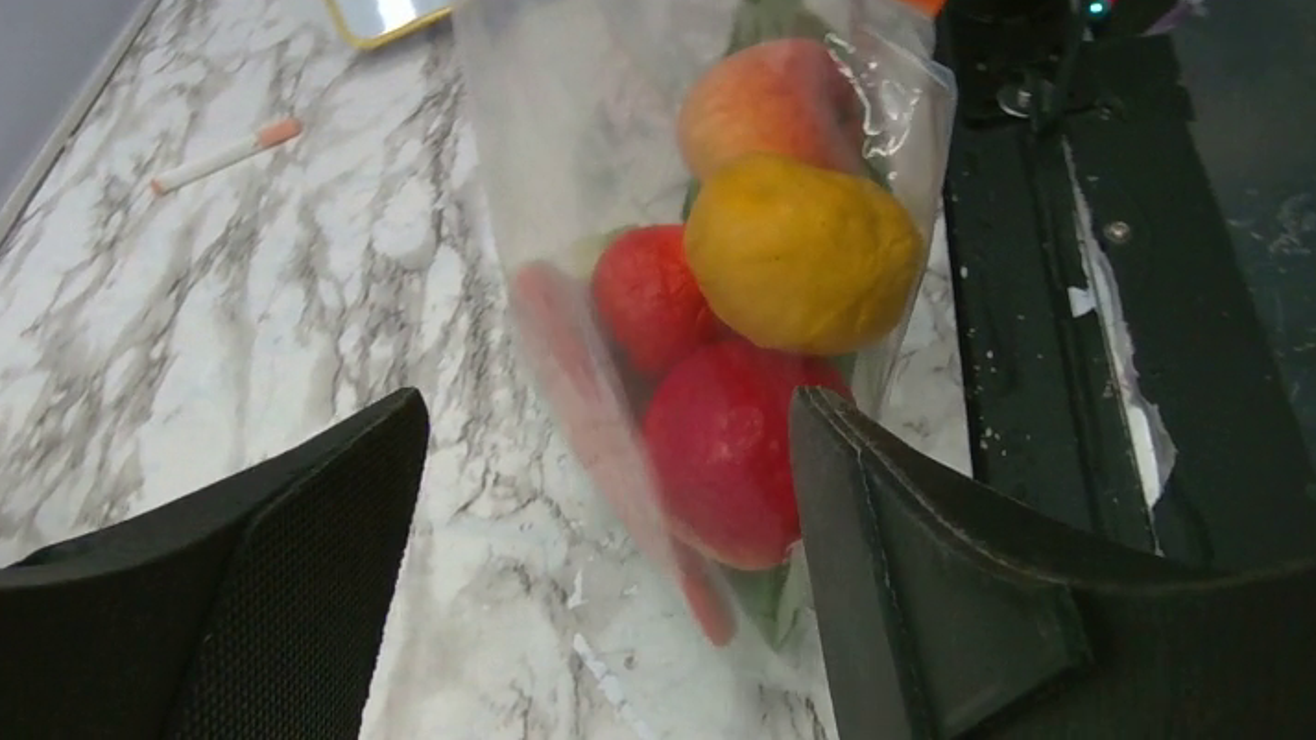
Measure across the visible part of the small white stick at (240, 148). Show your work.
Actual size ≈ 12.9 cm
Edges: (151, 187), (300, 123)
Size in pixels = √((300 − 151)² + (187 − 123)²) = 162 px
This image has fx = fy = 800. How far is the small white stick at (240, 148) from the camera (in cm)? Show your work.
Depth = focal length × actual size ÷ size in pixels = 800 × 12.9 ÷ 162 = 63.7 cm
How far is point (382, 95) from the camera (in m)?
0.61
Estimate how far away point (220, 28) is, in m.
0.73
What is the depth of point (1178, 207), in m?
0.39
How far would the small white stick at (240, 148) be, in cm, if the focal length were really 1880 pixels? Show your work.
Depth = focal length × actual size ÷ size in pixels = 1880 × 12.9 ÷ 162 = 149.7 cm
